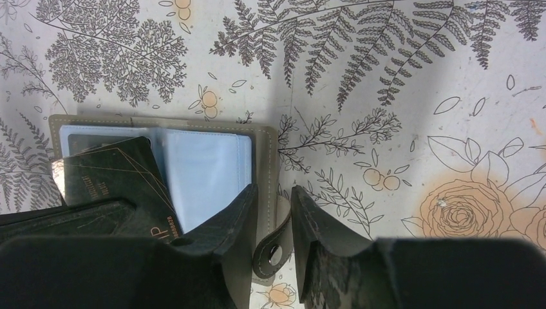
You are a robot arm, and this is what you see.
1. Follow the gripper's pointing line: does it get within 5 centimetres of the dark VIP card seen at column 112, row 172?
No.
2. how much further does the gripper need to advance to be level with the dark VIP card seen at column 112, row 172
1.8 centimetres.
